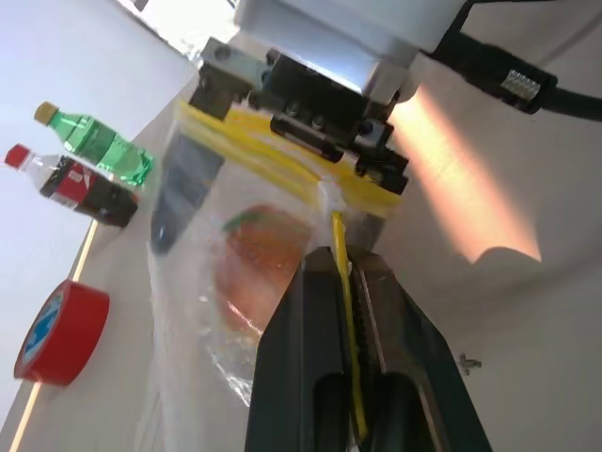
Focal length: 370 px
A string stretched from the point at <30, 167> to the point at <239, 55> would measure 50.8 centimetres.
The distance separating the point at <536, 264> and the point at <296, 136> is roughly 10.5 centimetres.
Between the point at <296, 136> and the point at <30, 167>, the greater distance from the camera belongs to the point at <30, 167>.
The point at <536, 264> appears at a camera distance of 14.4 centimetres.
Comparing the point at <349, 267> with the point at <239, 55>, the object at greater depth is the point at <239, 55>.
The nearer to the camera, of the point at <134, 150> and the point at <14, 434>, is the point at <14, 434>.
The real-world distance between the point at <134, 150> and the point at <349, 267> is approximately 62.0 centimetres.
